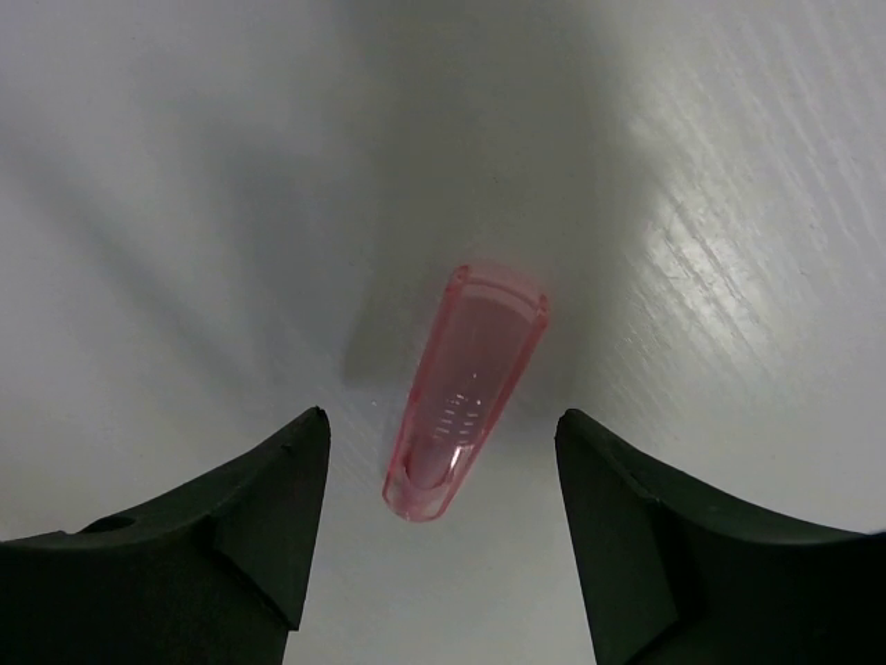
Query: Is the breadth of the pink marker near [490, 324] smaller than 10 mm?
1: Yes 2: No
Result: 2: No
